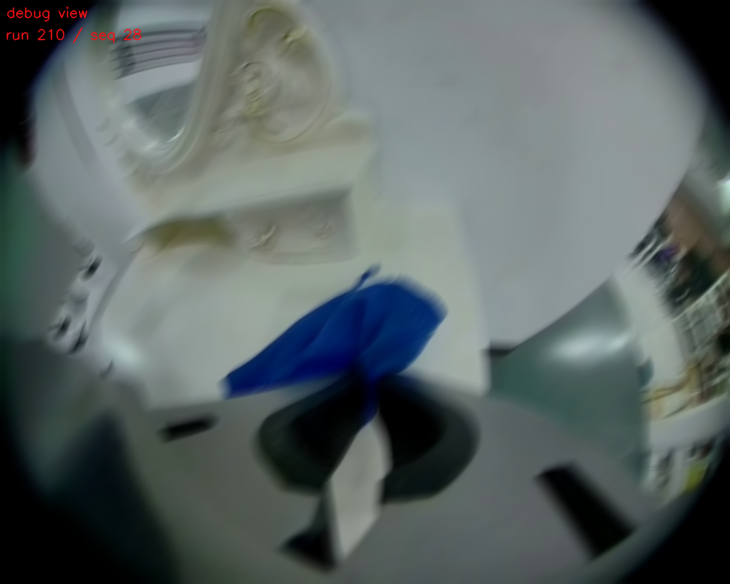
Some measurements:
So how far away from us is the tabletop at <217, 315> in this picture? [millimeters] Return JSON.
{"estimate_mm": 162}
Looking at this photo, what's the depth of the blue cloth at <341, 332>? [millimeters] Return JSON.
{"estimate_mm": 107}
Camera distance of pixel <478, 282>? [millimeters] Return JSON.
{"estimate_mm": 395}
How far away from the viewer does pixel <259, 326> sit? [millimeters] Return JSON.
{"estimate_mm": 151}
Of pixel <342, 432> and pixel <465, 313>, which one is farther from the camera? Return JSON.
{"estimate": "pixel <465, 313>"}
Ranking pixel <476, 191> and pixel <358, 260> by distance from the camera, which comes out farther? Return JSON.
{"estimate": "pixel <476, 191>"}
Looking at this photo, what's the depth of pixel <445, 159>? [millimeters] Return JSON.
{"estimate_mm": 203}
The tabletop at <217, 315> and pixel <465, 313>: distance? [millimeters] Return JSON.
{"estimate_mm": 266}
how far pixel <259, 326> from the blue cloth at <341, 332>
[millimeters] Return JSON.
{"estimate_mm": 101}
